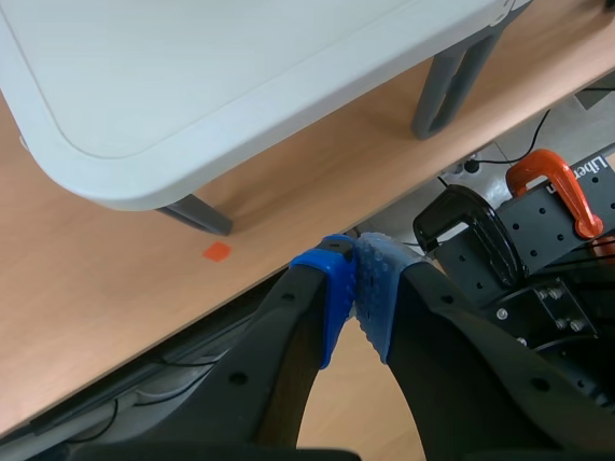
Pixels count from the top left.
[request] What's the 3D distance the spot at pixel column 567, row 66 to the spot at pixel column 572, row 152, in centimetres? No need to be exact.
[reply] approximately 86 cm
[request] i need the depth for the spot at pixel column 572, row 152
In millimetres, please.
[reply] approximately 1173 mm
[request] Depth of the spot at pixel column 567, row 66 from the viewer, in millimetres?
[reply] approximately 449 mm
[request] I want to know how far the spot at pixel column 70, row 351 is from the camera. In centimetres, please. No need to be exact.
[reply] approximately 45 cm
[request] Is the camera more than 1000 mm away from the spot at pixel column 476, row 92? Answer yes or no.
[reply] no
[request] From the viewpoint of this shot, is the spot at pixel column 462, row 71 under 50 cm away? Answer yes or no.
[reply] yes
